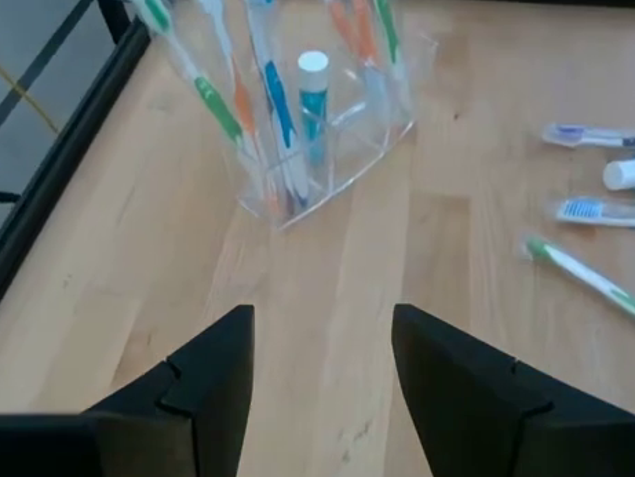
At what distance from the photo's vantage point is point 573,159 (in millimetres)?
394

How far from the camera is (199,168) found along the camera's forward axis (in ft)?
1.277

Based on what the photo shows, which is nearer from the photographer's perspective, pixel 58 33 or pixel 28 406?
pixel 28 406

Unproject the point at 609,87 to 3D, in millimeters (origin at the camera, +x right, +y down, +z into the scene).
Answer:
(272, -142, 439)

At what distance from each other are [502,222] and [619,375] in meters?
0.127

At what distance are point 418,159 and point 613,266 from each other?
16.6 cm

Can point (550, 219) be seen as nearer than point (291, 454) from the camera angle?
No

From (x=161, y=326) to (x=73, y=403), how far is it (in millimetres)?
75

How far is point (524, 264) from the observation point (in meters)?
0.342

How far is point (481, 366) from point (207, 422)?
0.044 meters

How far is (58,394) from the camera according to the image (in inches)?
11.20

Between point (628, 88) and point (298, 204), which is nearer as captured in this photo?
point (298, 204)

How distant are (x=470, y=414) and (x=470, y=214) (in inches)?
12.27

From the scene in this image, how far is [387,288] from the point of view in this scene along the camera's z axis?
331 millimetres

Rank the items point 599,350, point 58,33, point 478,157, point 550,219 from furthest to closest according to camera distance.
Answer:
point 58,33
point 478,157
point 550,219
point 599,350

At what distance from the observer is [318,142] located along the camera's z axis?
1.183 feet

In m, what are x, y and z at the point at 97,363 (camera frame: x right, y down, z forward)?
(-0.153, 0.087, 0.297)

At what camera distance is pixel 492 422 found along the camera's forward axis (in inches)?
2.61

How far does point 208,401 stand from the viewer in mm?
64

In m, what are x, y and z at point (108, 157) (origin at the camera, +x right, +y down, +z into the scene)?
(-0.193, -0.074, 0.395)

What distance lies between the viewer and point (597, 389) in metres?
0.295

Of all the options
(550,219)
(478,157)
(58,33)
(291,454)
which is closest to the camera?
(291,454)

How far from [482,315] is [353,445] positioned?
12.7 cm
